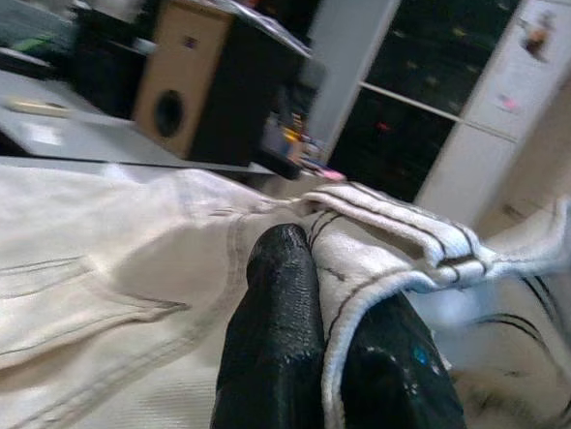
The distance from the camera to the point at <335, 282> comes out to 7 centimeters.
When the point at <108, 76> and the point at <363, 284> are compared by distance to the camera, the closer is the point at <363, 284>.
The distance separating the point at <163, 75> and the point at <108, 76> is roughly 16 centimeters.
